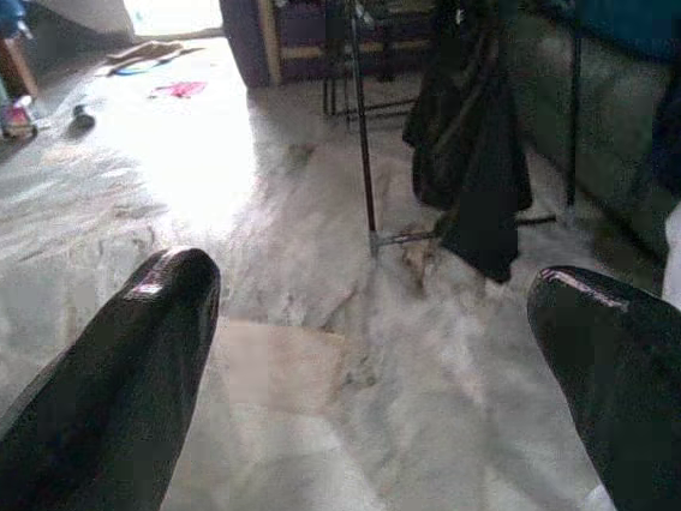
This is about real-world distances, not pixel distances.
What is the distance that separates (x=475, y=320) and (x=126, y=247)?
0.929 meters

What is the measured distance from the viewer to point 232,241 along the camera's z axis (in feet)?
4.335

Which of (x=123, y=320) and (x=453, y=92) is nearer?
(x=123, y=320)

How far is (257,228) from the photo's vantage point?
4.454 feet

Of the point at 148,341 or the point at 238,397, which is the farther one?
the point at 238,397

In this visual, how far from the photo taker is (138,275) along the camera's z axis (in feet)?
0.284

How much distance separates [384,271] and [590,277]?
111.5 centimetres

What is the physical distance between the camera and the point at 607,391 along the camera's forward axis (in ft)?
0.251

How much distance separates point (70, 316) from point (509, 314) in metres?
1.008

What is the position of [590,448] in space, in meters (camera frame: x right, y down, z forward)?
(0.043, 0.033, 0.083)

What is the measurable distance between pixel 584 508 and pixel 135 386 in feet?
2.964

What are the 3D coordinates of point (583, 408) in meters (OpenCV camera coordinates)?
(0.042, 0.027, 0.084)

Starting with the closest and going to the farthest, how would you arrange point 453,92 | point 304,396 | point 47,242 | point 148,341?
point 148,341 < point 453,92 < point 304,396 < point 47,242

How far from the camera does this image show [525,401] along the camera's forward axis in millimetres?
910

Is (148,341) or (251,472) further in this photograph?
(251,472)

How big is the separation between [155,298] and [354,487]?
2.715 ft

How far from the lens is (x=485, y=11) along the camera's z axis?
1.895 feet

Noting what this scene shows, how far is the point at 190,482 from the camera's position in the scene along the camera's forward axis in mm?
830

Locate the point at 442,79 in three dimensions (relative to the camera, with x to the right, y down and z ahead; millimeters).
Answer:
(145, -252, 684)

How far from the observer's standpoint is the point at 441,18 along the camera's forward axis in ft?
2.257

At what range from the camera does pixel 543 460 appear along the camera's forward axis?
827 millimetres

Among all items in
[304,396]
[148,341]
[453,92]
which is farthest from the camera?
[304,396]

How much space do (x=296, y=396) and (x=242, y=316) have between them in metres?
0.257
